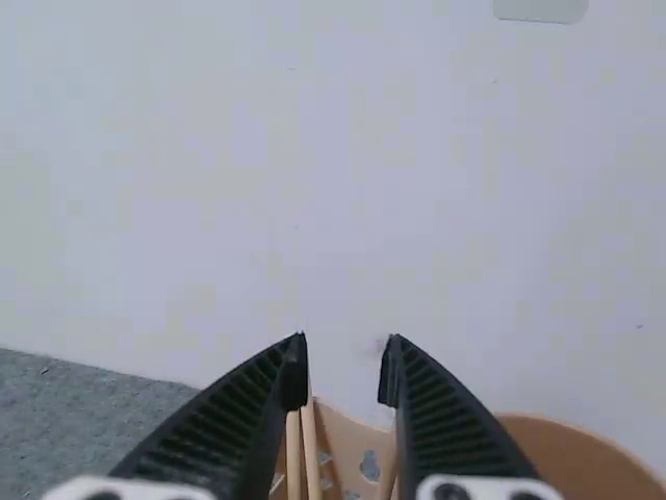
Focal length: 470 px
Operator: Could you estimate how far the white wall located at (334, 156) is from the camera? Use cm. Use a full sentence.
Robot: Measured from the camera, the white wall located at (334, 156) is 35.1 cm away.
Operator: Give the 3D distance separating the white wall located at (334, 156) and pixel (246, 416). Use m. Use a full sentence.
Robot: The distance of the white wall located at (334, 156) from pixel (246, 416) is about 0.279 m.
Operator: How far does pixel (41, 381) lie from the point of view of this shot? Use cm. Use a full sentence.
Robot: Pixel (41, 381) has a depth from the camera of 49.8 cm.
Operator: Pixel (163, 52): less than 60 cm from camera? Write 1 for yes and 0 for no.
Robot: 1
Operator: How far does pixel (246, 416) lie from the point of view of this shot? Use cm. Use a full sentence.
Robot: The depth of pixel (246, 416) is 9.0 cm.
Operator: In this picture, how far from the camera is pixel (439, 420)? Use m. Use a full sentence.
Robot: Pixel (439, 420) lies at roughly 0.089 m from the camera.
